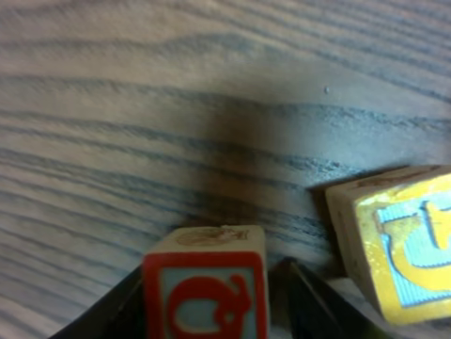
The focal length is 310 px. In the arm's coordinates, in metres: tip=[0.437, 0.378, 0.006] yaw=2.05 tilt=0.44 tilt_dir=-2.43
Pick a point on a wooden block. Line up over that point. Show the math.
Wooden block: pixel (203, 266)
Going straight down, the gripper lands at: (220, 280)
Gap right in the image ≈ -0.001 m
Gap up in the image ≈ 0.012 m
Image right, in the arm's axes = (cos(yaw), sin(yaw)) = (cos(2.05), sin(2.05)) = (-0.461, 0.887)
Image up, in the arm's axes = (-sin(yaw), cos(yaw)) = (-0.887, -0.461)
Move = gap right × image right + gap up × image up = -0.001 × (-0.461, 0.887) + 0.012 × (-0.887, -0.461) = (-0.010, -0.006) m
Goal = tip + move = (0.437, 0.378) + (-0.010, -0.006) = (0.427, 0.372) m
Distance to move = √((-0.010)² + (-0.006)²) = 0.012 m
Already lined up (within 0.02 m)? 0.012 < 0.02, so yes
